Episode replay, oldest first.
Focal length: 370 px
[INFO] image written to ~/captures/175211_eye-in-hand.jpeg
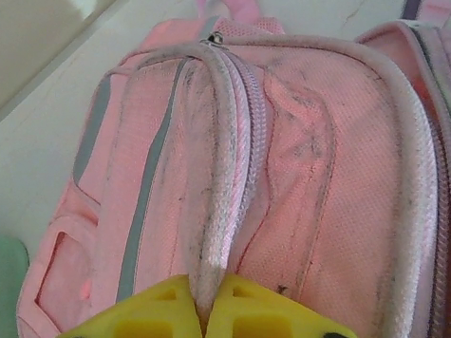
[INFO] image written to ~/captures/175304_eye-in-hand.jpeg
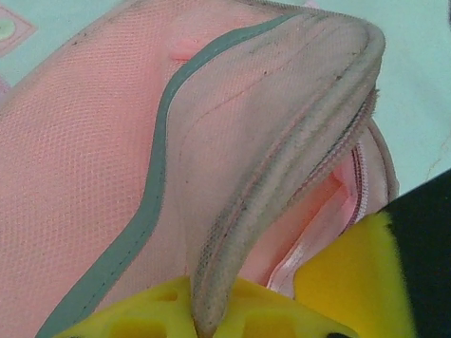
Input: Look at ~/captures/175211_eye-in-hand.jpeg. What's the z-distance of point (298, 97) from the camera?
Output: around 11.7 cm
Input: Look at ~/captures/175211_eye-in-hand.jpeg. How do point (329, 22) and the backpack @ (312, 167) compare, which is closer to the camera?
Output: the backpack @ (312, 167)
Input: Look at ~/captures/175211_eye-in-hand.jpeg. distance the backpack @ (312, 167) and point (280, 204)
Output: around 1.4 cm
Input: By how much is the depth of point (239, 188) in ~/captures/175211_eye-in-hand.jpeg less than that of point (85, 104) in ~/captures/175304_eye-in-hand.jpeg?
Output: 5.8 cm
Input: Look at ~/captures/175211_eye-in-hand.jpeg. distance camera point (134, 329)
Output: around 7.1 cm
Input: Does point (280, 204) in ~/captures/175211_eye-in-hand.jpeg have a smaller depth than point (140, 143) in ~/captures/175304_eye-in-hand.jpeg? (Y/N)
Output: Y
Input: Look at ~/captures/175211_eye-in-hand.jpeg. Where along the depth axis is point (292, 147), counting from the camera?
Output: around 11.3 cm
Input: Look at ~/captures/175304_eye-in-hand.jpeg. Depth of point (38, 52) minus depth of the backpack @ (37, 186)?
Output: around 3.6 cm
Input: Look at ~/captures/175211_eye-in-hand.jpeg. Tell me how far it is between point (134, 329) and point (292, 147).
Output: around 6.7 cm
